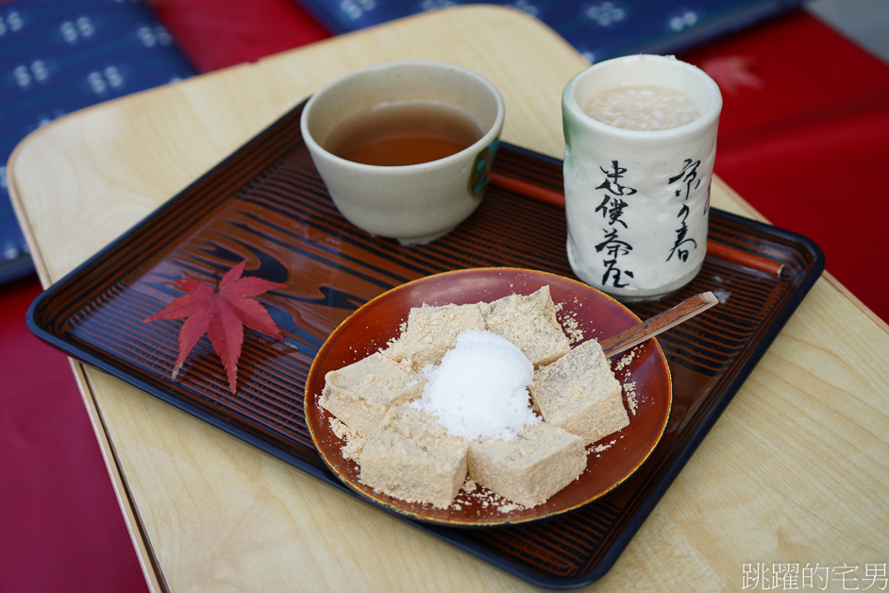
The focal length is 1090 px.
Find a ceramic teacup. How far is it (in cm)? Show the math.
Location: (639, 174)
Edge pixels: (633, 298), (645, 55)
Apparent span = sqrt((645 - 633)^2 + (298 - 55)^2) = 243 px
Actual span ≈ 10.6 cm
Depth = focal length * actual span / apparent span = 1090 * 10.6 / 243 = 47.5 cm
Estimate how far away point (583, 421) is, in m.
0.427
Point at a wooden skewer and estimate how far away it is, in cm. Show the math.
Location: (658, 324)
Edge pixels: (603, 349), (715, 296)
Apparent span = sqrt((715 - 603)^2 + (349 - 296)^2) = 124 px
Actual span ≈ 5.2 cm
Depth = focal length * actual span / apparent span = 1090 * 5.2 / 124 = 45.7 cm
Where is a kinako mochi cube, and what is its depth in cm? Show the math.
Location: (528, 463)
Edge pixels: (469, 471), (585, 455)
Apparent span = sqrt((585 - 469)^2 + (471 - 455)^2) = 117 px
Actual span ≈ 4.4 cm
Depth = focal length * actual span / apparent span = 1090 * 4.4 / 117 = 41.0 cm
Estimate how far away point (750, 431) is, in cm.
45.2
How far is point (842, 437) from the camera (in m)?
0.446
